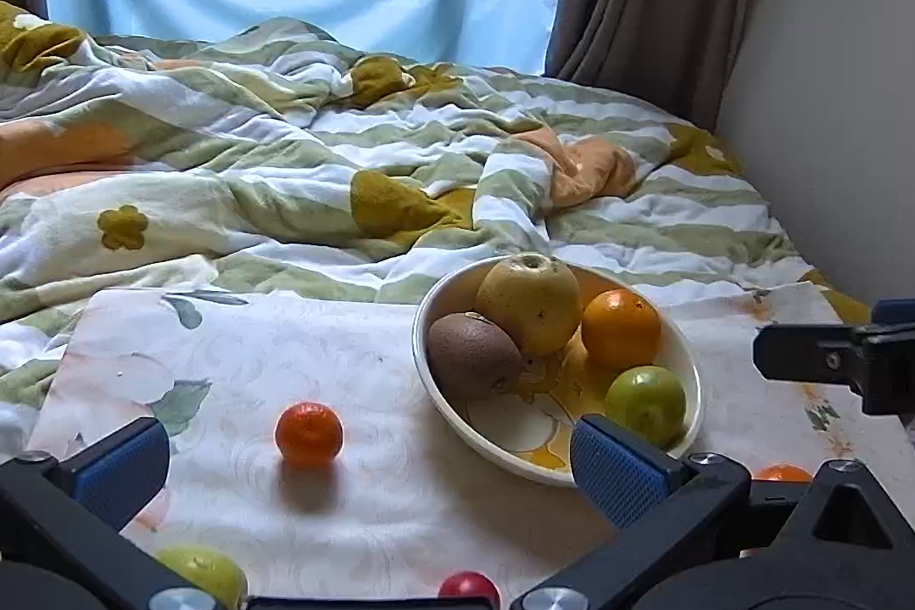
Operator: Scanning this image right to left, as in Arabic, would you reach the green apple after or before the centre?
Robot: Before
Operator: Which of the green apple or the yellow pear would a wiper moving downward from the image's top border reach sooner?
Robot: The yellow pear
Operator: Would pushing the small tangerine near (x=309, y=433) away from the green apple send it rightward in this image?
Robot: No
